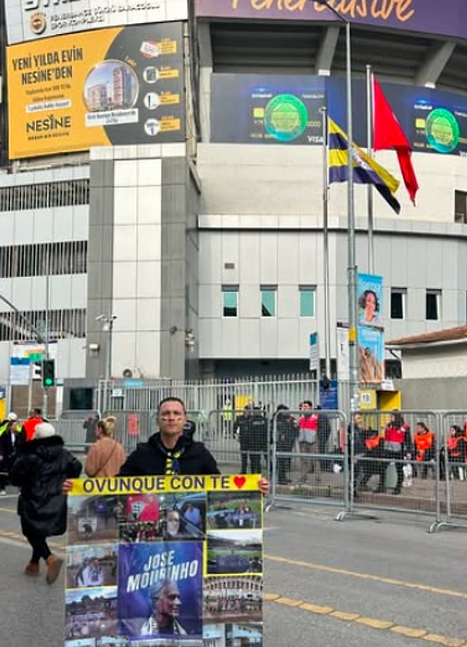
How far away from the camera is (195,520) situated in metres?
3.87

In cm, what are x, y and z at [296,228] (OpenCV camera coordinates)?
(378, -572, 4513)

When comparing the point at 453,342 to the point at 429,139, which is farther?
the point at 429,139

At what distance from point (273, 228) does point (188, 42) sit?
1190cm

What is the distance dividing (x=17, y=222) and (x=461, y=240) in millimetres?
27001

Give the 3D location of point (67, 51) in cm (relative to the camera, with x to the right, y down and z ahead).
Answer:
(-991, -1630, 4478)

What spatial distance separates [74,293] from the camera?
42.1 meters

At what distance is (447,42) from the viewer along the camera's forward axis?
4674 cm

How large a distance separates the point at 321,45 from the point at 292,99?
13.4ft

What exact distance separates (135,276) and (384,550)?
32.6 metres

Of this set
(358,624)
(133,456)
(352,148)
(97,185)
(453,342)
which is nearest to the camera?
(133,456)

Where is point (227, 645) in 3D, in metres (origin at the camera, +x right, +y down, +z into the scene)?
(-0.03, 1.59, 3.72)

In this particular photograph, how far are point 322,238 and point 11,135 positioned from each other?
20291mm

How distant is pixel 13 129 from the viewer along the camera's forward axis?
1831 inches

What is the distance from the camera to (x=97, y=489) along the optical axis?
12.8ft

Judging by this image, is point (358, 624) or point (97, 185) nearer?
point (358, 624)

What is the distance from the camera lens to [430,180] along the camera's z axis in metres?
46.7

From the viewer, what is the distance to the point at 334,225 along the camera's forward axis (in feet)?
147

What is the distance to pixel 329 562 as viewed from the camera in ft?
27.4

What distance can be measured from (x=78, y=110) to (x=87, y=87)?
143cm

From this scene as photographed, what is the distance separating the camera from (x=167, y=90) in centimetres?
4330

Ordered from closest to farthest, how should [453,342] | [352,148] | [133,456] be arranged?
1. [133,456]
2. [352,148]
3. [453,342]

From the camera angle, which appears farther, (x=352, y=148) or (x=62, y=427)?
(x=62, y=427)
